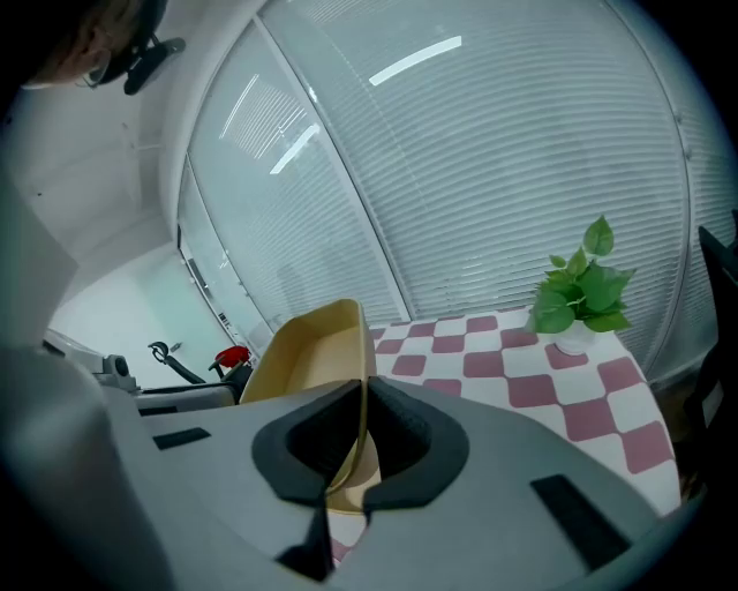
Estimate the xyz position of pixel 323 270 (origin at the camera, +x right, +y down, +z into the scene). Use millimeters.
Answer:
(-181, -81, 695)

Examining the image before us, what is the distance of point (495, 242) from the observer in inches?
15.20

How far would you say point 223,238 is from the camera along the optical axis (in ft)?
3.08

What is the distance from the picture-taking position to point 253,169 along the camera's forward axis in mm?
594

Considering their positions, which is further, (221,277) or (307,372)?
(221,277)

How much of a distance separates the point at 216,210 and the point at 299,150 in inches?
32.23

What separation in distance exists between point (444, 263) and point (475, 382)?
322 millimetres

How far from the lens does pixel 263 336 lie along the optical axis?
52.04 inches

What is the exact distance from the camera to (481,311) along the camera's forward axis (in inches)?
18.25

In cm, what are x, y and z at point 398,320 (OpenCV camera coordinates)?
(11.2, 10.9, 63.1)

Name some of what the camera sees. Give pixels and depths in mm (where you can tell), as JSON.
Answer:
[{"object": "container", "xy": [303, 352], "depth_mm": 187}, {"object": "blinds", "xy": [519, 149]}]

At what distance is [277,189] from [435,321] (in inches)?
30.29

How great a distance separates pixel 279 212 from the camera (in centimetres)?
65.1

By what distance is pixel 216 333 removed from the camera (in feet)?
7.01

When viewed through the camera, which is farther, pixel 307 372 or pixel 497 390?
pixel 497 390

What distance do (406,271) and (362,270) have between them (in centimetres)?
15.7

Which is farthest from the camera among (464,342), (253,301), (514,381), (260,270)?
(253,301)

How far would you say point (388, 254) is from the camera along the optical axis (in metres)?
0.53
